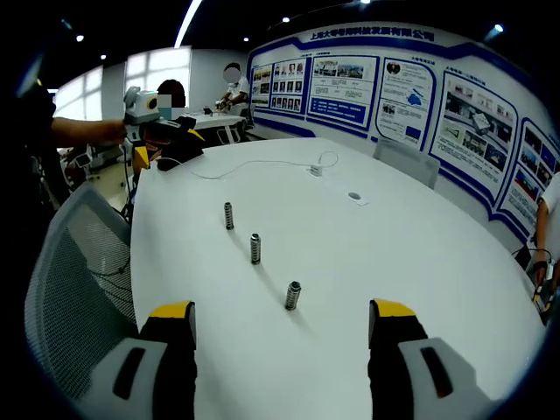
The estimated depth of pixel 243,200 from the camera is 17.9 in.
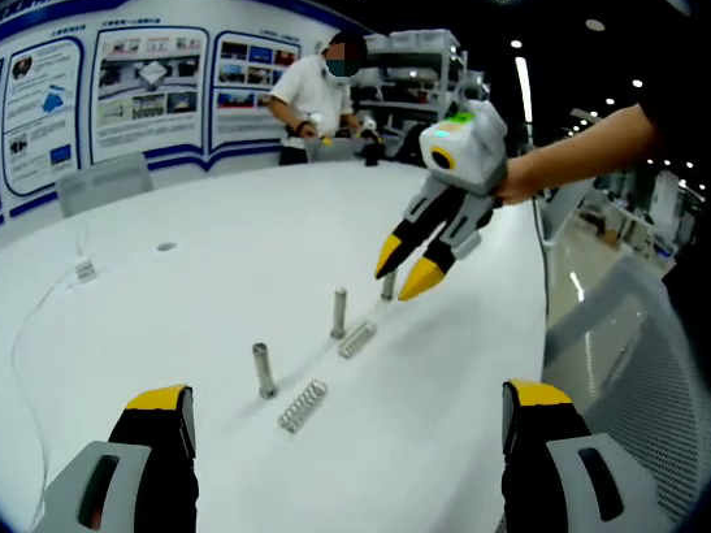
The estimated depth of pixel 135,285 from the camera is 12.3 in.
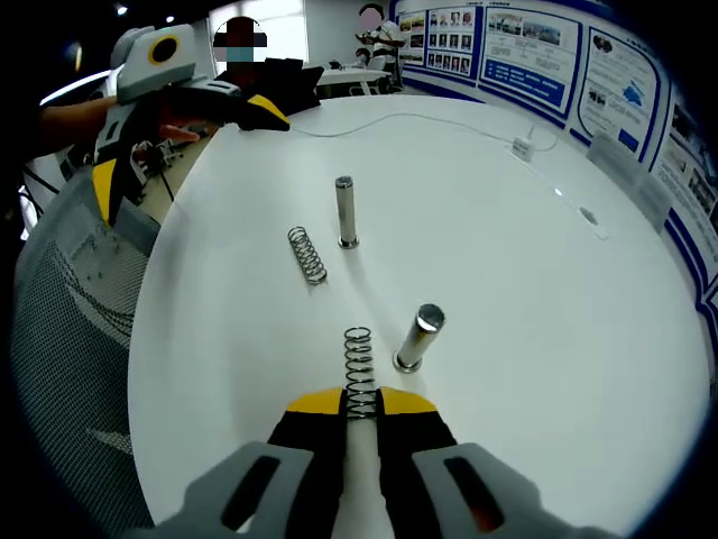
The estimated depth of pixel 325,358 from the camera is 5.2 in.
